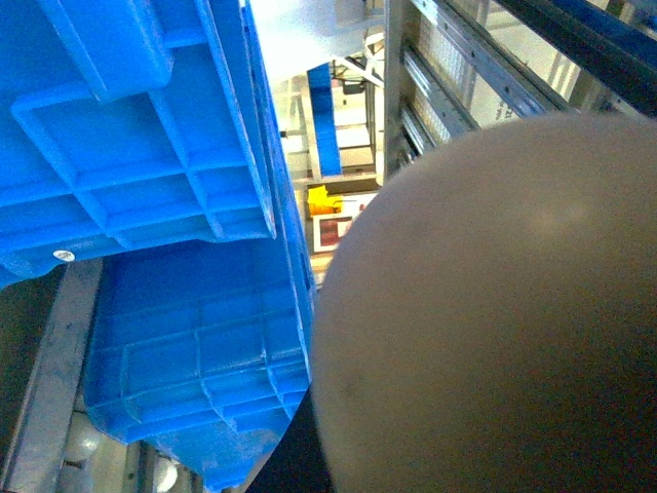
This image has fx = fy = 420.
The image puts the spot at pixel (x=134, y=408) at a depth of 0.304 m.
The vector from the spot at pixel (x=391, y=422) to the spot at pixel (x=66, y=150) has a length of 0.164 m.
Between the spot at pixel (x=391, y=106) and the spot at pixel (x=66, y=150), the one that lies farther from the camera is the spot at pixel (x=391, y=106).
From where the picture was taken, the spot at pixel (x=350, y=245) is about 0.074 m away.
